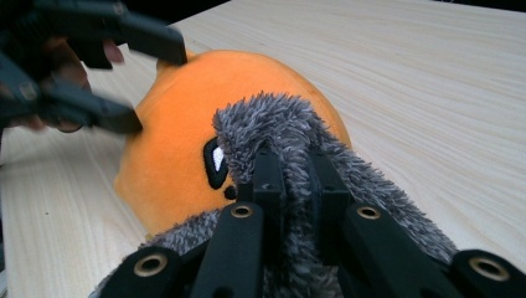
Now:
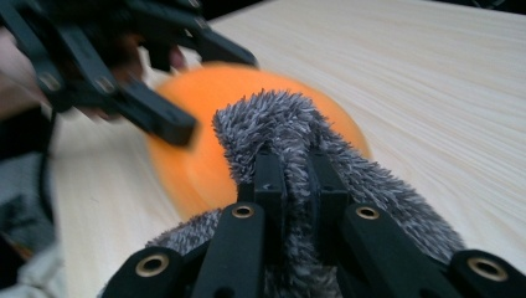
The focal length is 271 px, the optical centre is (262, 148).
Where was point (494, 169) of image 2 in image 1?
[446, 156]
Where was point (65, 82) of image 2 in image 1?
moved
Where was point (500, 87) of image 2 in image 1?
[452, 76]
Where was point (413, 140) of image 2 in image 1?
[372, 132]
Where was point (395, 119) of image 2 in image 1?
[355, 112]
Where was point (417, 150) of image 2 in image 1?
[376, 141]
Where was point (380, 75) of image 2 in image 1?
[341, 68]
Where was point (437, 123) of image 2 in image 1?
[395, 113]
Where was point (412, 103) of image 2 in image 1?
[372, 95]
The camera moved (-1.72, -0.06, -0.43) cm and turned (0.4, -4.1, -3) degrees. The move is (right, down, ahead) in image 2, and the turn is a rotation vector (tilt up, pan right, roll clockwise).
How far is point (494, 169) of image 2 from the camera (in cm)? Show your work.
In image 1: (446, 156)
Lens distortion: small
Corrected for the turn = (446, 156) rotated by (-0.4, 4.1, 3) degrees = (475, 169)
Parallax in x = 475 - 494 = -19 px
Pixels from centre = 475 - 262 = 213 px
Depth = (focal length * move right - pixels from centre * move ahead) / parallax = (271 * (-1.72) - 213 * (-0.43)) / (-19) = (-466.12 - (-91.59)) / (-19) = -374.53 / (-19) = 19.7 cm
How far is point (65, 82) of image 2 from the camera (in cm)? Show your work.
In image 1: it moved, so can't triangulate
Estimated depth: about 12.7 cm
